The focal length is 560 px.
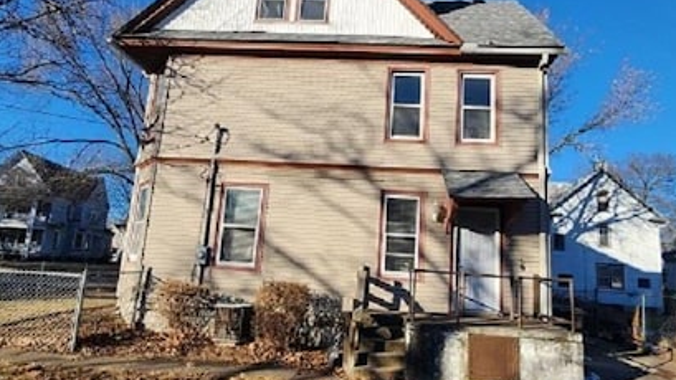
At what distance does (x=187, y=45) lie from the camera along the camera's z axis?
13807mm

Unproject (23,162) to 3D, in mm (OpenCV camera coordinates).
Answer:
(-26573, -2312, 49284)

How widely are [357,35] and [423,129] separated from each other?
2.80 metres

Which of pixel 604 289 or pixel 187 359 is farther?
pixel 604 289

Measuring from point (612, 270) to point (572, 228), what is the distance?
10.3 feet

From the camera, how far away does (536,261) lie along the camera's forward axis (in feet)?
39.7

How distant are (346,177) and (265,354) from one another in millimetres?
4331

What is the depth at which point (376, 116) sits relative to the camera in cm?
1317

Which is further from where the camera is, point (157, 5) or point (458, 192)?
point (157, 5)

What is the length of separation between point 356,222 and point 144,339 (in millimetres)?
5010

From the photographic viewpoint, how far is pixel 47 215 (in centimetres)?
5496

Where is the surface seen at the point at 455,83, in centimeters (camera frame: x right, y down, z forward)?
(277, -250, 1311)

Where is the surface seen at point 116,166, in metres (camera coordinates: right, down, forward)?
(-9.22, -1.00, 24.05)

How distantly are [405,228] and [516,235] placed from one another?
2.44 meters

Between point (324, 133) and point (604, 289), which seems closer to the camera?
point (324, 133)

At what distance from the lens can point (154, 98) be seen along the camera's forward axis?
49.3 feet

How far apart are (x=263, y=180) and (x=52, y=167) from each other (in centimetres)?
2629

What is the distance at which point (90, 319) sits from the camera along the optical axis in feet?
42.4

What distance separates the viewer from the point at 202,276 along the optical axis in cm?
1282

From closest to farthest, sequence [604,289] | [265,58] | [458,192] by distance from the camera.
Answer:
1. [458,192]
2. [265,58]
3. [604,289]

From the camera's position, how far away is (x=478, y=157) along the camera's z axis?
41.7 ft

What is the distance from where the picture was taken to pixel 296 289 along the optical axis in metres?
11.4

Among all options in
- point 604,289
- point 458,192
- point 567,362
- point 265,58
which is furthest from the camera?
point 604,289
